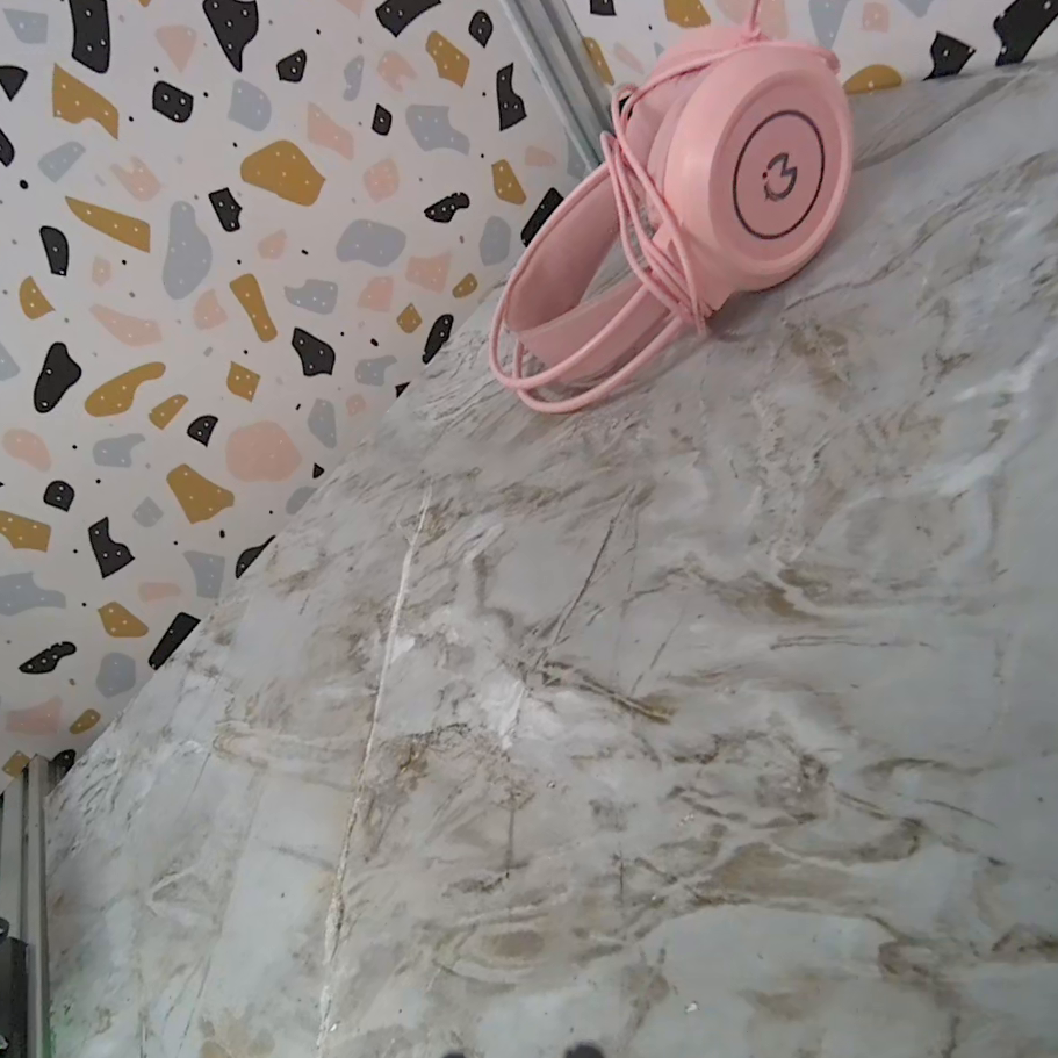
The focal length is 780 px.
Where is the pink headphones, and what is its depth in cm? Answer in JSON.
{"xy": [727, 149], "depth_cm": 36.6}
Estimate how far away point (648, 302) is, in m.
0.41
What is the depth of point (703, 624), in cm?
32.1
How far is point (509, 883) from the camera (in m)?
0.30
